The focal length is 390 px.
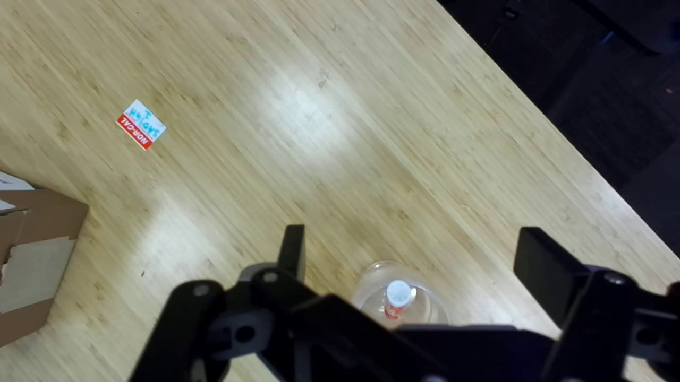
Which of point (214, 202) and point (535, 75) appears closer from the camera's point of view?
point (214, 202)

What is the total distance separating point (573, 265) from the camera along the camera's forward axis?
0.128m

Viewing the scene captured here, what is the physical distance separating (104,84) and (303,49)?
23.8 cm

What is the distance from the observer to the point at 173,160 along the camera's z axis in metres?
0.458

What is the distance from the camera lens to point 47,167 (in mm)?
465

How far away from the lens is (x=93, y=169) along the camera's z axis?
0.463m

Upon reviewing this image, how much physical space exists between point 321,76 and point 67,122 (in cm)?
30.6

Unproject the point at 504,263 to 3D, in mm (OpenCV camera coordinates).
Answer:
(186, 80, 440)

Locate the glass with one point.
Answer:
(366, 286)

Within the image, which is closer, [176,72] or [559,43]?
[176,72]

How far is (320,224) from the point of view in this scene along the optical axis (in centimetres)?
45.0

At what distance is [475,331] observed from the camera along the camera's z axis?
0.314 feet

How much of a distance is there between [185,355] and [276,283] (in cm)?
3.3

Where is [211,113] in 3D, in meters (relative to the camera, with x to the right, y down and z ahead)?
(-0.150, -0.093, 0.454)

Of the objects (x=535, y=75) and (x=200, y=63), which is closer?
(x=200, y=63)

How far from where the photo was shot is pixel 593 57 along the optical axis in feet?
3.914

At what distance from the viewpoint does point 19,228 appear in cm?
37.4

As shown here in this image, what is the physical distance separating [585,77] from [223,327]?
139.4 cm
